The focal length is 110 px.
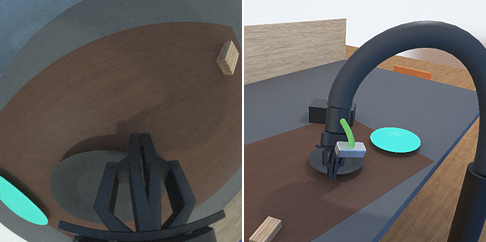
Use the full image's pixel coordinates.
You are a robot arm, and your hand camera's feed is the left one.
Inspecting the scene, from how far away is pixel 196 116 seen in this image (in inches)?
5.16

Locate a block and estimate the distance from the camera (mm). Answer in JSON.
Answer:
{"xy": [228, 58], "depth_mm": 95}

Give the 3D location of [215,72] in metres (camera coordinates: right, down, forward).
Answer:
(0.145, -0.076, 0.119)

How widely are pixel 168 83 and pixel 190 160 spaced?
0.125m

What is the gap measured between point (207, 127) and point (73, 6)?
0.833 ft

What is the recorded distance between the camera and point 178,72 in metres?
0.114

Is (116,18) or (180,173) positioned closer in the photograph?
(180,173)

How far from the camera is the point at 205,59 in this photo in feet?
0.369

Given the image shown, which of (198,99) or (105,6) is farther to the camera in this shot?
(198,99)

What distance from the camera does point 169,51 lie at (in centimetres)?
10.7

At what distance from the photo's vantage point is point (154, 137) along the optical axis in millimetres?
130

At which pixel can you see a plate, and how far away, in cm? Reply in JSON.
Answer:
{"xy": [84, 184], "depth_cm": 13.2}

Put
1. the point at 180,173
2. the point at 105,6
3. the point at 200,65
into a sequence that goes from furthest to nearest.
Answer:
the point at 200,65 > the point at 105,6 > the point at 180,173

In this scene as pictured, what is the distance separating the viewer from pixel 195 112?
129mm

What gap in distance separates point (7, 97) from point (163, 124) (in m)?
0.211

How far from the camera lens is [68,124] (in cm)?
11.5

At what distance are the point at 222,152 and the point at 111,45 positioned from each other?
27.0 centimetres

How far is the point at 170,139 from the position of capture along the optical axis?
0.134 meters

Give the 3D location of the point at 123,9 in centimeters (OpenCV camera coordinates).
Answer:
(0.0, -13.4, 8.9)
